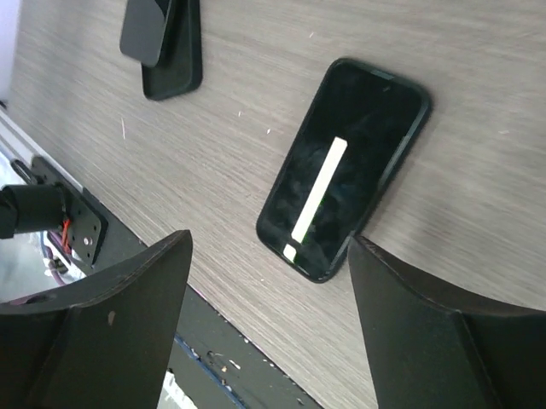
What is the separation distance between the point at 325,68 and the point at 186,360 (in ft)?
1.00

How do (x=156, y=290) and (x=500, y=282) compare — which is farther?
(x=500, y=282)

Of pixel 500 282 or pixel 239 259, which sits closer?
pixel 500 282

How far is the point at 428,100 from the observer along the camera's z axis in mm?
197

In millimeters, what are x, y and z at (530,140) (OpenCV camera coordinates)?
(139, -35, 180)

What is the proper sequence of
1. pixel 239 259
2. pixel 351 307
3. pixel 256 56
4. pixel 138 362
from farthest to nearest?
1. pixel 239 259
2. pixel 256 56
3. pixel 351 307
4. pixel 138 362

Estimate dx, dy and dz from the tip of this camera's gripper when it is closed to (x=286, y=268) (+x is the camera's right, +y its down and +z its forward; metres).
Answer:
(0.012, 0.034, 0.120)

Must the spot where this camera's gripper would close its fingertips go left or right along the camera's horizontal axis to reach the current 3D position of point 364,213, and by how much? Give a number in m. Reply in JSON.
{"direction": "right", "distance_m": 0.063}

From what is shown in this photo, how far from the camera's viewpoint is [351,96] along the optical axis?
22.1cm

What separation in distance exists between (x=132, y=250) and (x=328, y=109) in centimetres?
27.5

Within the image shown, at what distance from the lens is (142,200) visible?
0.37m

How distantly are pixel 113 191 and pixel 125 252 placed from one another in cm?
7.5

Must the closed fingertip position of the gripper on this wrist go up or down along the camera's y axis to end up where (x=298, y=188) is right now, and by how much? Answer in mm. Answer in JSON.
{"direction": "up", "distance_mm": 29}

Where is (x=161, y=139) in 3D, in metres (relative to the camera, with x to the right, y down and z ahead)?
(-0.116, -0.067, 0.343)

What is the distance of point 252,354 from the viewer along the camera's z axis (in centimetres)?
29.5

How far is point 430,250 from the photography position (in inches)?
8.28

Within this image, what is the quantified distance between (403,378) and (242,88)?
9.85 inches

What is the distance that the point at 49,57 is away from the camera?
46.0 cm

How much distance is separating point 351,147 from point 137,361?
0.584 ft

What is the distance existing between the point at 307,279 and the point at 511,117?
16.2 cm

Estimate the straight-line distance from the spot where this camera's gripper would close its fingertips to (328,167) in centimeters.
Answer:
10.3

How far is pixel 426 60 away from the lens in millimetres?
205

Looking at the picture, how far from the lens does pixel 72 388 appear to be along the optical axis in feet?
0.22

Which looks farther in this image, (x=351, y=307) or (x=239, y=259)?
(x=239, y=259)

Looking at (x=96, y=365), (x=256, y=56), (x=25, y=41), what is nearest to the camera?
(x=96, y=365)

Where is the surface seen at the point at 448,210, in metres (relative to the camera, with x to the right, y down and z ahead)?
(0.107, 0.004, 0.203)

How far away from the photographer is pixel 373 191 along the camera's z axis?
217mm
